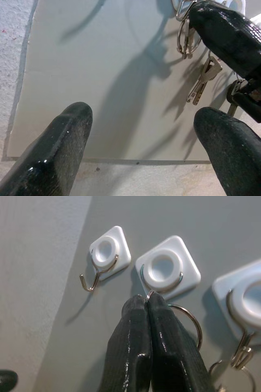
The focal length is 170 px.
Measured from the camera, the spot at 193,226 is 0.118 m away.
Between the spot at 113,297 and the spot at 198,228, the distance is 0.091 m.
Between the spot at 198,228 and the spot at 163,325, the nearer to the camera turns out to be the spot at 163,325.
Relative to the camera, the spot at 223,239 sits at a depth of 0.107 m.
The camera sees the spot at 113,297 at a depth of 0.156 m.
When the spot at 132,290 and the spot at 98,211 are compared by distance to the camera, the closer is the spot at 132,290.
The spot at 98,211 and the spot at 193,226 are 0.110 m apart.
